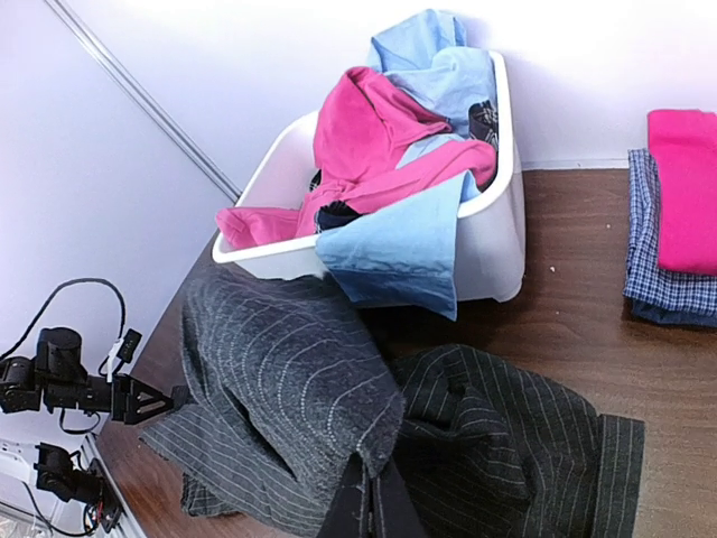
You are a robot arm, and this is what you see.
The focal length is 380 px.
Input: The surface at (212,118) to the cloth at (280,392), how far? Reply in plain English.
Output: The vector from the surface at (212,118) to the cloth at (280,392) has a length of 77.1 cm.
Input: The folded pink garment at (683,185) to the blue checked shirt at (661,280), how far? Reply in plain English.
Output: The vector from the folded pink garment at (683,185) to the blue checked shirt at (661,280) has a length of 10.0 cm.
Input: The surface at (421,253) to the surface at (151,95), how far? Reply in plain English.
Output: The vector from the surface at (421,253) to the surface at (151,95) has a length of 82.3 cm.
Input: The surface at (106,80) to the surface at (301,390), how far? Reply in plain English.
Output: The vector from the surface at (106,80) to the surface at (301,390) has a length of 93.7 cm.
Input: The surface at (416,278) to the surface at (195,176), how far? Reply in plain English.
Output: The vector from the surface at (416,278) to the surface at (195,176) has a length of 80.6 cm.
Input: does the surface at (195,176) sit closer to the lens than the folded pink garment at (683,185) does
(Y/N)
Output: N
